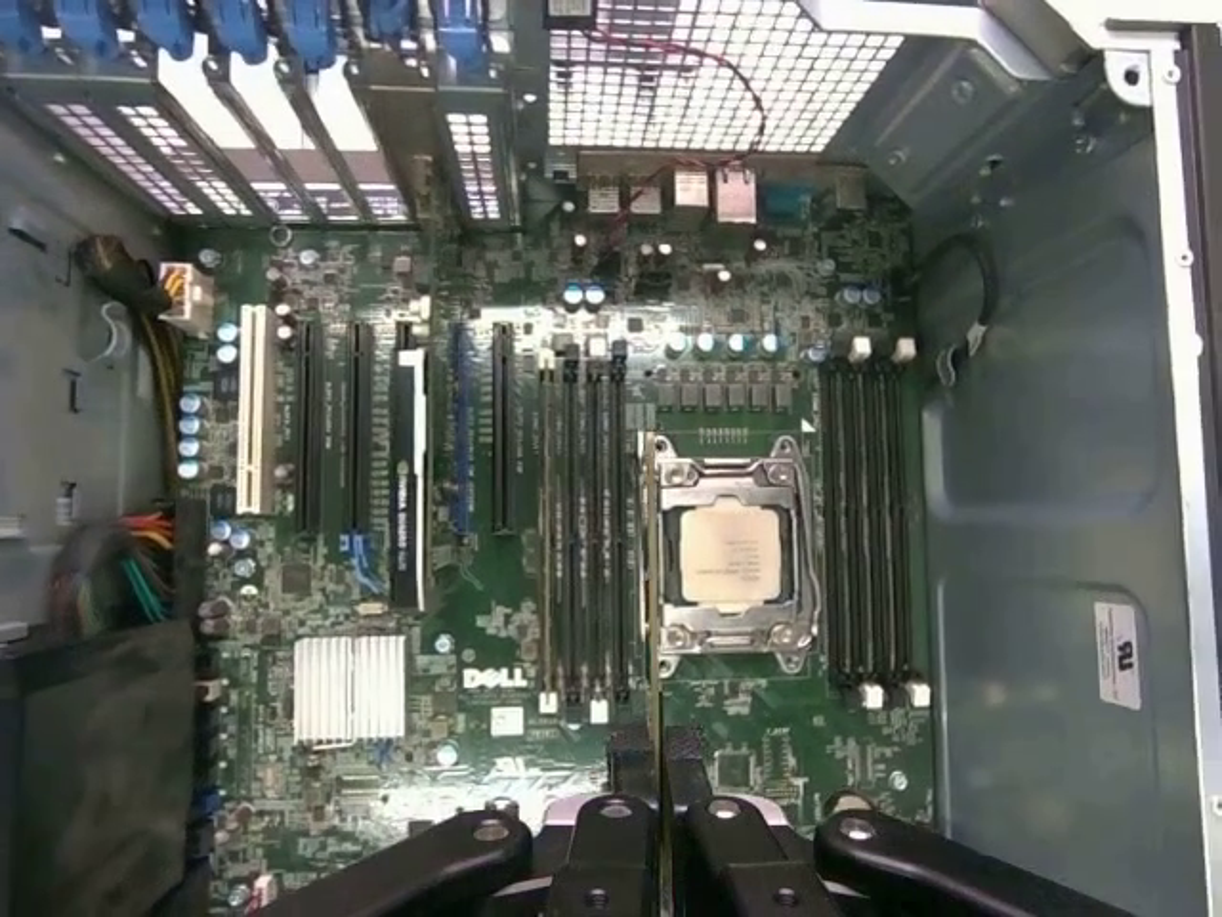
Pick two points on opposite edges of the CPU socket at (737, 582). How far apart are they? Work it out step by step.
True span ≈ 8.3 cm
Edge pixels: (734, 459), (739, 652)
Span in the image = sqrt((739 - 734)^2 + (652 - 459)^2) = 193 px
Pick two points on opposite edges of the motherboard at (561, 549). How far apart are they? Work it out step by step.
True span ≈ 30.8 cm
Edge pixels: (207, 569), (920, 530)
Span in the image = sqrt((920 - 207)^2 + (569 - 530)^2) = 714 px
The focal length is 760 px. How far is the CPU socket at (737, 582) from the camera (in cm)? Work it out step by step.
Distance = focal length * true span / span in the image = 760 * 8.3 / 193 = 32.7 cm
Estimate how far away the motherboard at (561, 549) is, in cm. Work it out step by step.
Distance = focal length * true span / span in the image = 760 * 30.8 / 714 = 32.8 cm
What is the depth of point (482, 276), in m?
0.331
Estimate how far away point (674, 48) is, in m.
0.235
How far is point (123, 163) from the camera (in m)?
0.265
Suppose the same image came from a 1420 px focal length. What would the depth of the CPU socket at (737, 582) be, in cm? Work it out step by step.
Distance = focal length * true span / span in the image = 1420 * 8.3 / 193 = 61.1 cm
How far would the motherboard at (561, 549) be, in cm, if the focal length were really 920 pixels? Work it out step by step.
Distance = focal length * true span / span in the image = 920 * 30.8 / 714 = 39.7 cm
